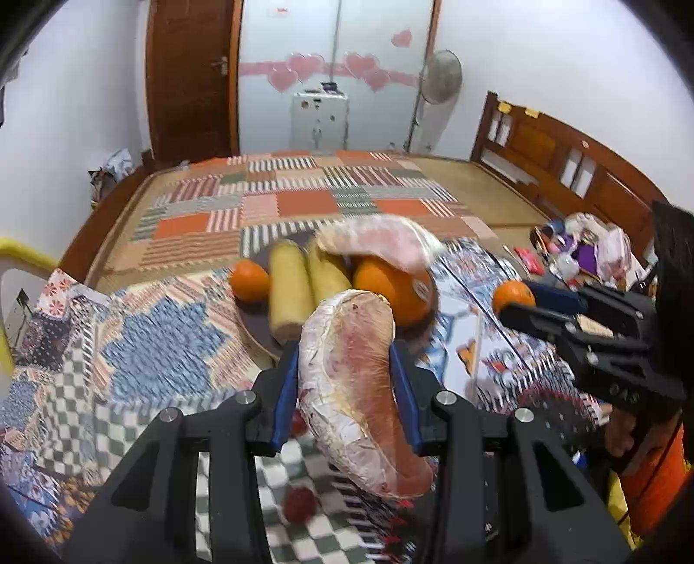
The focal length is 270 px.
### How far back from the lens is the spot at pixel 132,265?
Close to 51.5 centimetres.

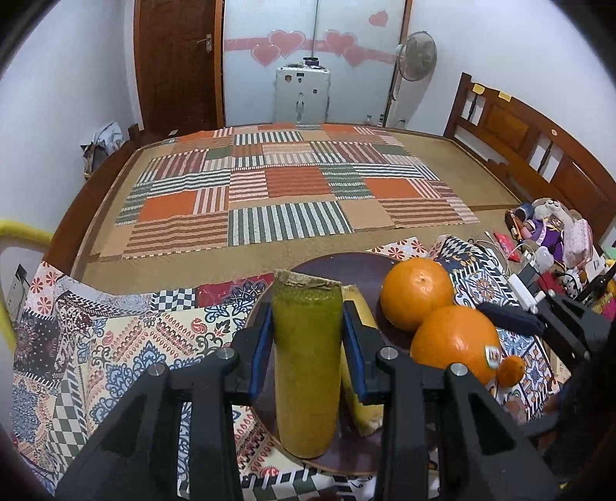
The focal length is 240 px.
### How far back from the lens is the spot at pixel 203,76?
Close to 167.7 centimetres.

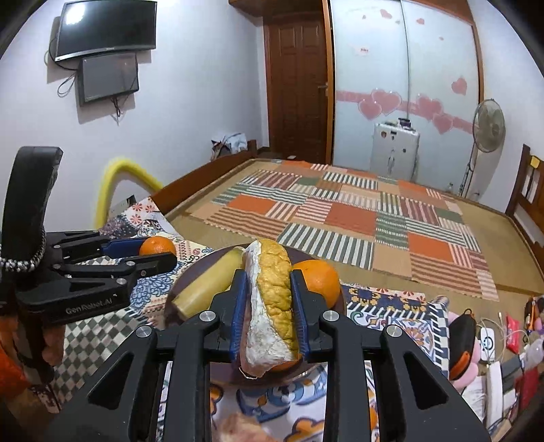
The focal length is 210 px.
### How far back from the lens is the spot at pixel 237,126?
Close to 212.9 centimetres.

